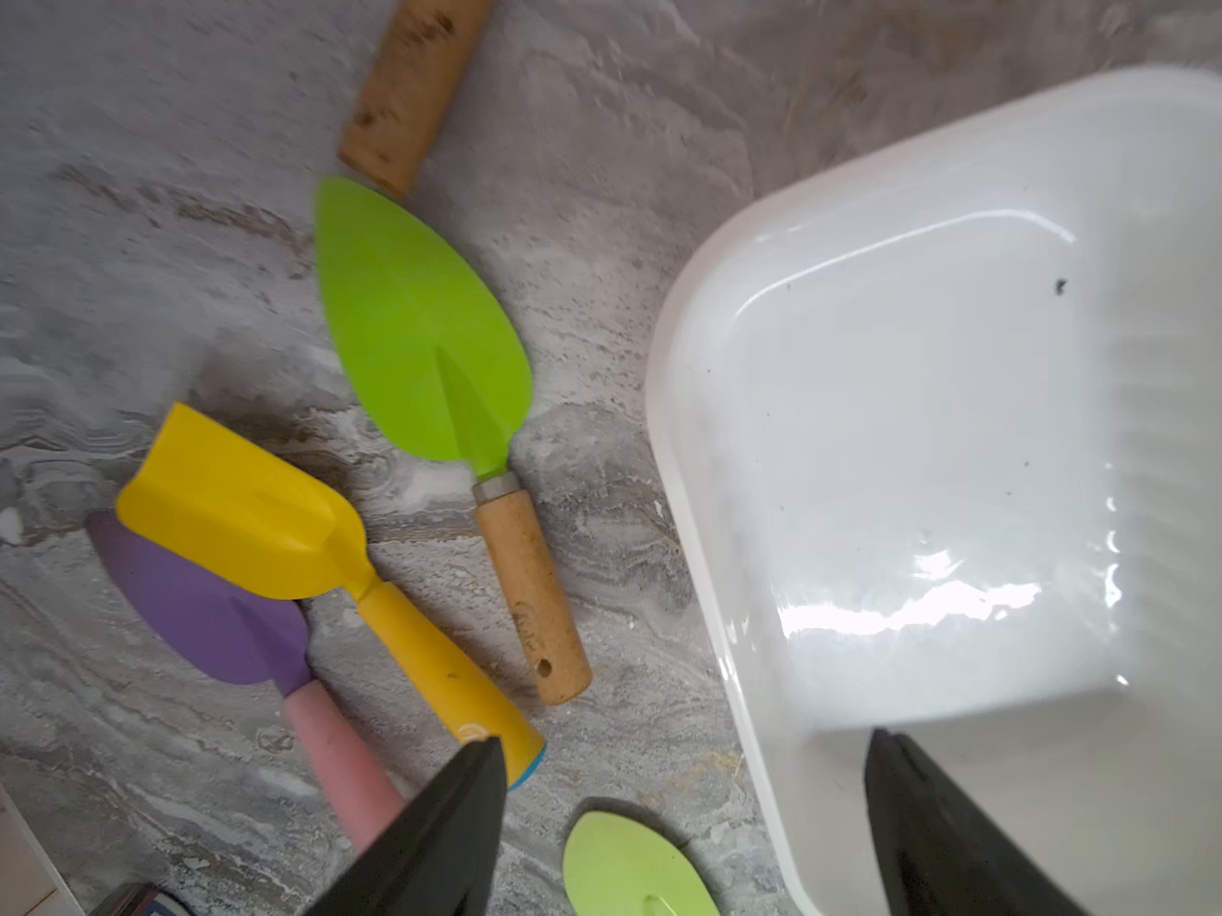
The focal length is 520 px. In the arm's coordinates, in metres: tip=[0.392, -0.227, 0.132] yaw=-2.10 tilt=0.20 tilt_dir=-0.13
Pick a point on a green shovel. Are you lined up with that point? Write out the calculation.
Green shovel: at (422, 331)
Where the gripper would land: (702, 588)
Gap right in the image ~ -0.108 m
Gap up in the image ~ 0.064 m
Image right, in the arm's axes = (cos(yaw), sin(yaw)) = (cos(-2.10), sin(-2.10)) = (-0.505, -0.863)
Image up, in the arm's axes = (-sin(yaw), cos(yaw)) = (0.863, -0.505)
Move = gap right * image right + gap up * image up = -0.108 * (-0.505, -0.863) + 0.064 * (0.863, -0.505) = (0.110, 0.061) m
Target = tip + move = (0.392, -0.227) + (0.110, 0.061) = (0.502, -0.166) m
Distance to move = sqrt(0.110**2 + 0.061**2) = 0.126 m
Lined up (within 0.02 m)? 0.126 >= 0.02, so no
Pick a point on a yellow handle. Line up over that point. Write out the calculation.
Yellow handle: at (453, 685)
Where the gripper would land: (702, 588)
Gap right in the image ~ -0.108 m
Gap up in the image ~ -0.073 m
Image right, in the arm's axes = (cos(yaw), sin(yaw)) = (cos(-2.10), sin(-2.10)) = (-0.505, -0.863)
Image up, in the arm's axes = (-sin(yaw), cos(yaw)) = (0.863, -0.505)
Move = gap right * image right + gap up * image up = -0.108 * (-0.505, -0.863) + (-0.073) * (0.863, -0.505) = (-0.008, 0.130) m
Target = tip + move = (0.392, -0.227) + (-0.008, 0.130) = (0.384, -0.097) m
Distance to move = sqrt((-0.008)**2 + 0.130**2) = 0.130 m
Lined up before the move (within 0.02 m)? 0.130 >= 0.02, so no
